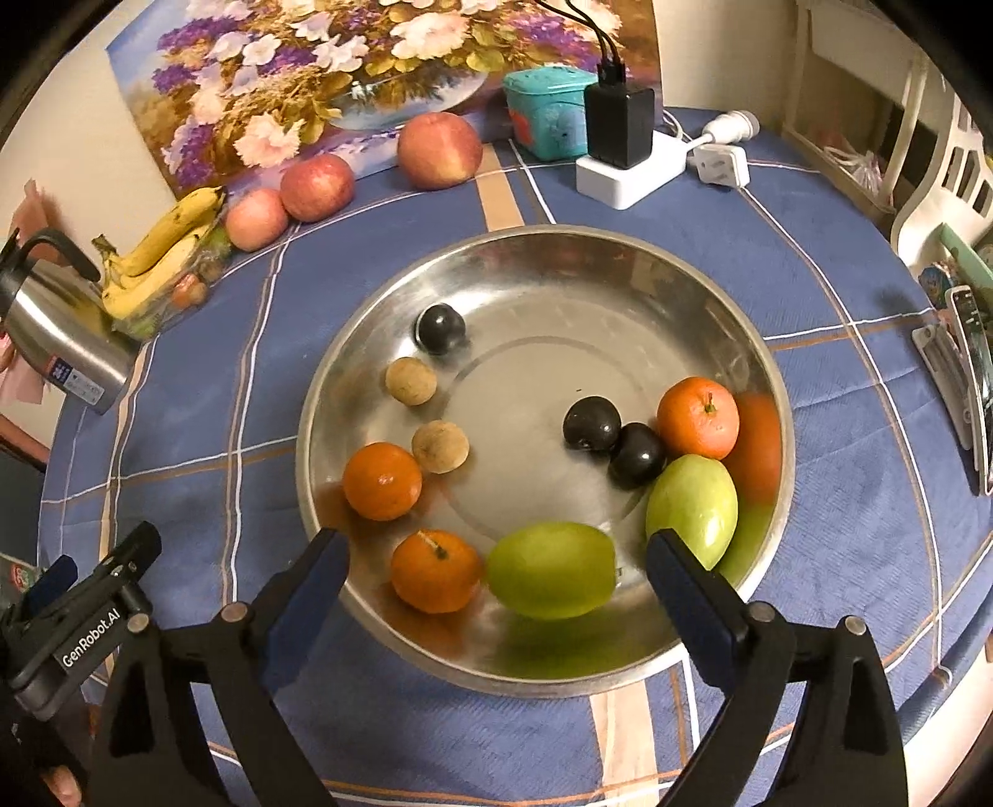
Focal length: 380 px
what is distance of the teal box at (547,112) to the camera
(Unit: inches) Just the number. 9.4
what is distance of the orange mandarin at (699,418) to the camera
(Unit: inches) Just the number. 5.5
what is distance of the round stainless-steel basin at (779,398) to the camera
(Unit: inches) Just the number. 5.3
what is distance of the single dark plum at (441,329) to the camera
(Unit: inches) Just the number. 7.7
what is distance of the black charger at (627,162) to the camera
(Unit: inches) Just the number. 8.5
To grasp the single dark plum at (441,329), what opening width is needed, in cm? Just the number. 2.9
